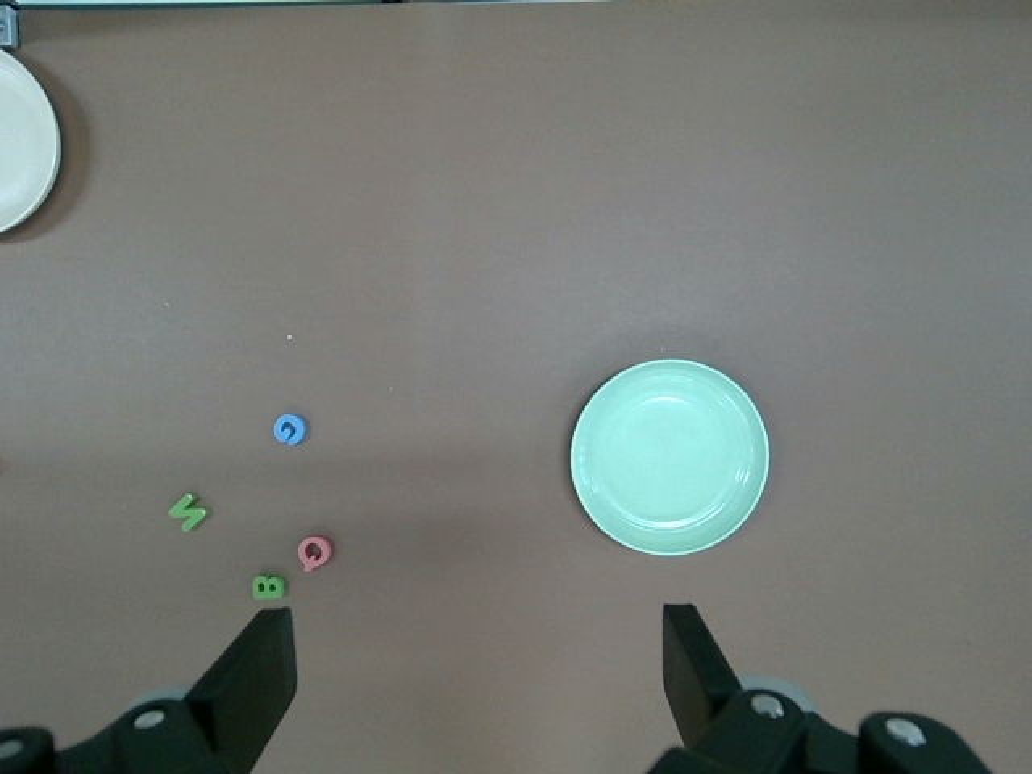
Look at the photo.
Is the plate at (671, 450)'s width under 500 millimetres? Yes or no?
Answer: yes
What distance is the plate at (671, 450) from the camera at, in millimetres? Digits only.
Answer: 639
